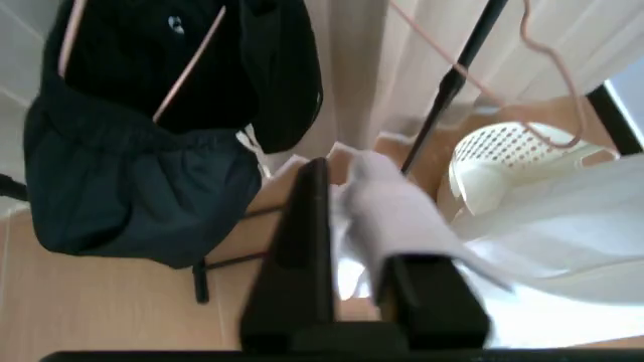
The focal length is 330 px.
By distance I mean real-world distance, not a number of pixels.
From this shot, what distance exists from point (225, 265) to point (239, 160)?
91.7 cm

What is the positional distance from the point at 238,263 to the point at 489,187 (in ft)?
3.361

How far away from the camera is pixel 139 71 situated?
1.087 ft

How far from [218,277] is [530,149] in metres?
1.234

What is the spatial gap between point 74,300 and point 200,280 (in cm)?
48.6

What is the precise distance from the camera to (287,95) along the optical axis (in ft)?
1.896

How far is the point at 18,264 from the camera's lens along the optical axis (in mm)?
1299

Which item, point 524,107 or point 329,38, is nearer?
point 329,38

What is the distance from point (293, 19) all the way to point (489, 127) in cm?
80.6

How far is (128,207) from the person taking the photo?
1.038ft

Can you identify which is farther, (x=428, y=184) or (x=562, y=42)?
(x=428, y=184)

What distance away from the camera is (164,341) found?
117.8 cm

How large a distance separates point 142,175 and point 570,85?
1.599m

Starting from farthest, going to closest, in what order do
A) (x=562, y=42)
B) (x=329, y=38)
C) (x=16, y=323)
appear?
(x=16, y=323) > (x=562, y=42) > (x=329, y=38)

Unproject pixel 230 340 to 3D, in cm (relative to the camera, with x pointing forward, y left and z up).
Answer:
(116.3, 30.9, -56.5)

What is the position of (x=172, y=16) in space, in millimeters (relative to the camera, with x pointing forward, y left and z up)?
(336, 150, 170)

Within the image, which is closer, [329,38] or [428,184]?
[329,38]

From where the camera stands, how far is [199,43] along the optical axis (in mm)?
363

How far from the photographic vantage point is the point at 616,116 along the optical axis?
4.319 ft

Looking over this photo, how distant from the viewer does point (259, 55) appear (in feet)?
1.406

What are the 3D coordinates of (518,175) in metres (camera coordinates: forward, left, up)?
(1.263, -0.777, 0.024)

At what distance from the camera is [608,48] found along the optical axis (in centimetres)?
108.5

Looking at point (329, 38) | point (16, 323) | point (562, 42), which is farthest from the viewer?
point (16, 323)
